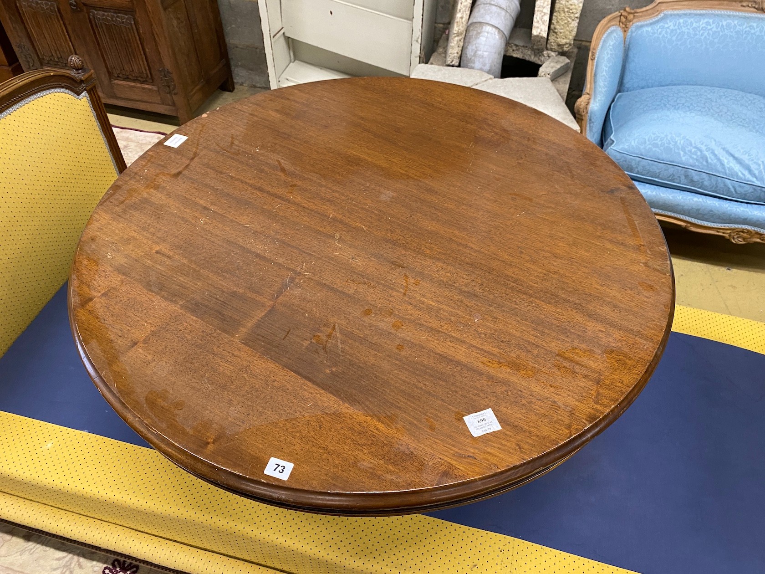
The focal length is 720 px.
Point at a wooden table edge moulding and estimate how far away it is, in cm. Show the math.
Pixel: (372, 298)
Opposite edges: (69, 302), (670, 289)
Apparent span = √((670 - 69)² + (302 - 289)²) = 601 px
Physical span ≈ 105.0 cm
Distance = focal length · physical span / apparent span = 720 · 105.0 / 601 = 125.8 cm
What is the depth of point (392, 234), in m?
1.340
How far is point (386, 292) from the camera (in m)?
1.261
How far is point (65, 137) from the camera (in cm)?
149.4
